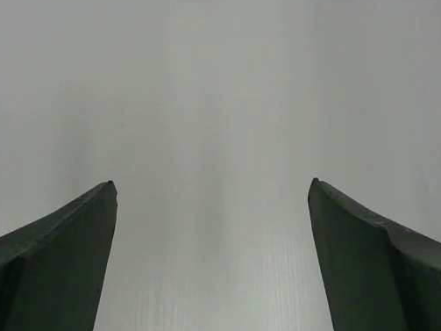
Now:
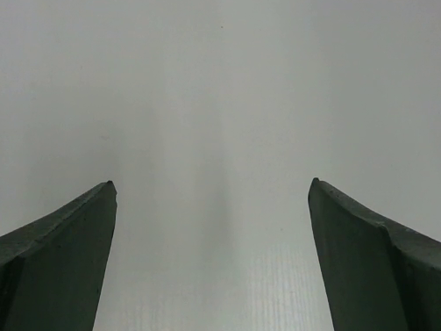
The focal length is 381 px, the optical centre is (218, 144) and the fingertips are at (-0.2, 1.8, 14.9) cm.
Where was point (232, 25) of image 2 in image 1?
[235, 28]
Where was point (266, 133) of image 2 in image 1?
[267, 131]
